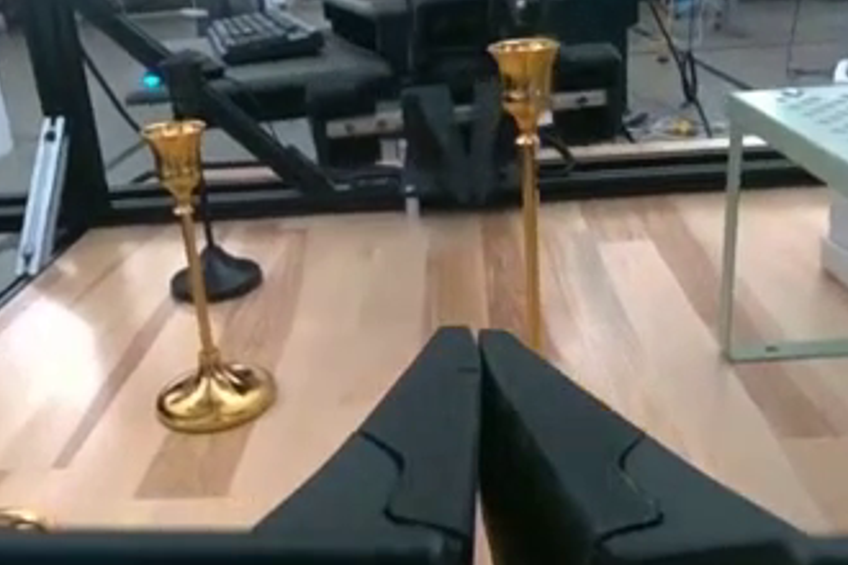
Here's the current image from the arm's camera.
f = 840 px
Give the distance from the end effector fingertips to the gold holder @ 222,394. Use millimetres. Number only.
377

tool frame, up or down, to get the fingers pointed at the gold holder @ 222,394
down

